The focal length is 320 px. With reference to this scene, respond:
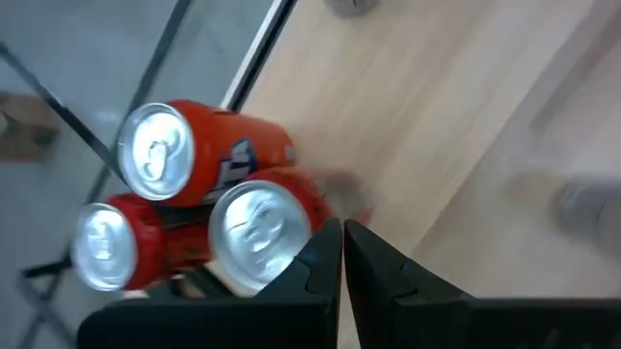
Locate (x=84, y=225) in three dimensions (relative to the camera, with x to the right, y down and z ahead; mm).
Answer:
(-144, 30, 196)

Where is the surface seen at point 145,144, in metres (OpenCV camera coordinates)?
(-0.095, -0.018, 0.176)

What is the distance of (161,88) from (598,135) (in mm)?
1605

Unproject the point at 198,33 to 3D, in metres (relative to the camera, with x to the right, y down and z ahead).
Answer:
(-0.512, -0.643, 1.393)

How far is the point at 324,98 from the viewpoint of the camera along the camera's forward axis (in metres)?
0.264

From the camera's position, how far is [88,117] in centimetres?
167.3

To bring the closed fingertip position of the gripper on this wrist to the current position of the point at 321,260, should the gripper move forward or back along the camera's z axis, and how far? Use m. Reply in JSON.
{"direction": "back", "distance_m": 0.037}

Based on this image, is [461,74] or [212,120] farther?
[461,74]

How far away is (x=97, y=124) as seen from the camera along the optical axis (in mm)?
1649

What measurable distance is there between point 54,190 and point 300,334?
7.530 ft

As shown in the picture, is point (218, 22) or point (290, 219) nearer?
point (290, 219)

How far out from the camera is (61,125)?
5.730 ft

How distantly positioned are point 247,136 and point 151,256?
94 mm

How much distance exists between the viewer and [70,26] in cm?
170.7

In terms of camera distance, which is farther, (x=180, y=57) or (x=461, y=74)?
(x=180, y=57)

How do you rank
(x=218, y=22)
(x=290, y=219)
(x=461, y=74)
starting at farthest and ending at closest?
(x=218, y=22), (x=461, y=74), (x=290, y=219)

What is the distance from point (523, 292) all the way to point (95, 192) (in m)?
1.939

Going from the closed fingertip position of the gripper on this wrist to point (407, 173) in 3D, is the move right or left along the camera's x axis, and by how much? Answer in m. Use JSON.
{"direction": "right", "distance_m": 0.062}

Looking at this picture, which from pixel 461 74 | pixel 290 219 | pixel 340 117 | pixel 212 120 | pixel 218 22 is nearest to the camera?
pixel 290 219

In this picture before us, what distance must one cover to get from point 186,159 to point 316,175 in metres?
0.123

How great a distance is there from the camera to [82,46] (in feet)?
5.498

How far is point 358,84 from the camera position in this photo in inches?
9.96

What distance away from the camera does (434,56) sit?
23.2cm

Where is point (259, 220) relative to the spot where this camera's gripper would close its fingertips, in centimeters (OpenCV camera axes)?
(-3.4, 0.0, 3.1)

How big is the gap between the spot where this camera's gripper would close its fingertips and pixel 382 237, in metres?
0.151

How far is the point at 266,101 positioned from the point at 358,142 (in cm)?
9.3

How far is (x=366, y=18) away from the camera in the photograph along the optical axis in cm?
24.9
